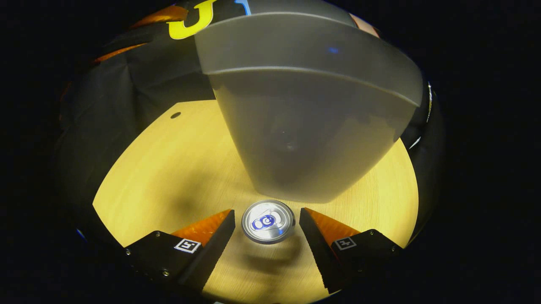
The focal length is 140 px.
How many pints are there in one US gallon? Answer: There are 8 pints in one US gallon.
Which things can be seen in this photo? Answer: A can seen from above, a large translucent grey container, a wooden tabletop and the two jaws of a gripper are in view.
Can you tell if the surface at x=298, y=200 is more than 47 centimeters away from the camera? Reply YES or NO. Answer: NO
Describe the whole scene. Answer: A wrist or gripper camera looks down at a light wooden tabletop, with a silver-topped can sitting between two black and orange gripper fingers. Behind the can stands a large, translucent grey container. The surroundings are dark, with part of a yellow shape showing near the top.
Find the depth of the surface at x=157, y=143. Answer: 37.6 centimeters
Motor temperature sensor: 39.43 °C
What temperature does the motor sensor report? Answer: The motor sensor reports 39.43 °C.
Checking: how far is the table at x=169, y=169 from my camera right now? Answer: 29.9 centimeters
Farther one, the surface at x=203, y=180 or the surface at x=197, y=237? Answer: the surface at x=203, y=180
